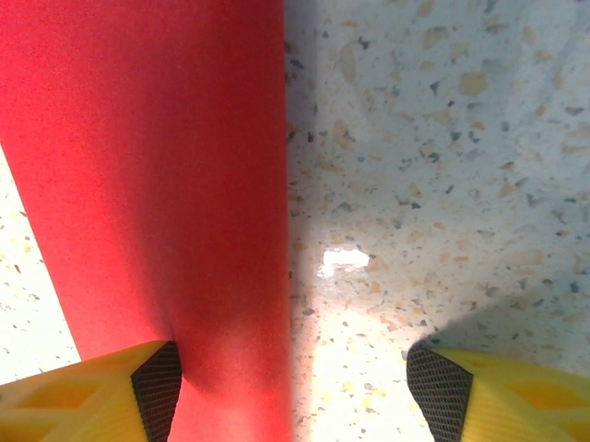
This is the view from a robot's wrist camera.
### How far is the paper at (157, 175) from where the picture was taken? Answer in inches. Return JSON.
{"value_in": 3.4}

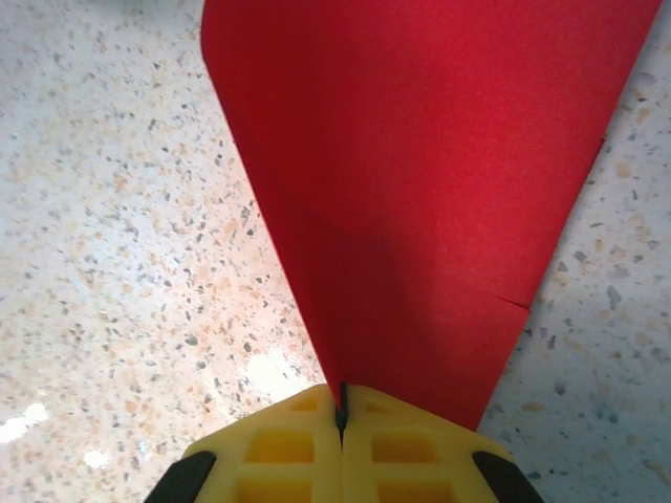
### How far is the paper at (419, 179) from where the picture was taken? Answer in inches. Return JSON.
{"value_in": 3.8}

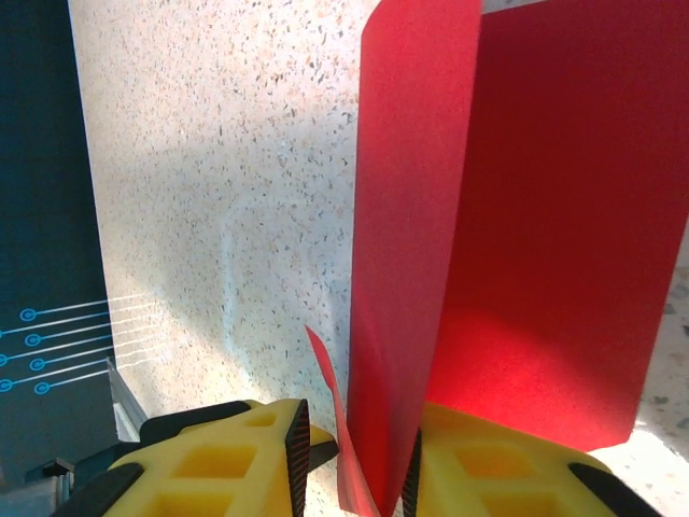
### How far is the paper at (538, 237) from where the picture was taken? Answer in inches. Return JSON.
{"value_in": 3.8}

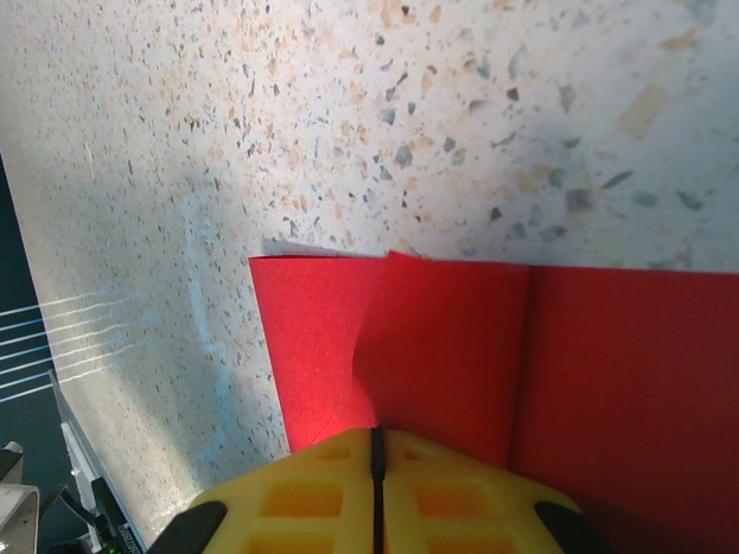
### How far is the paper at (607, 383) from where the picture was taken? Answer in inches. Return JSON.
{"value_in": 2.2}

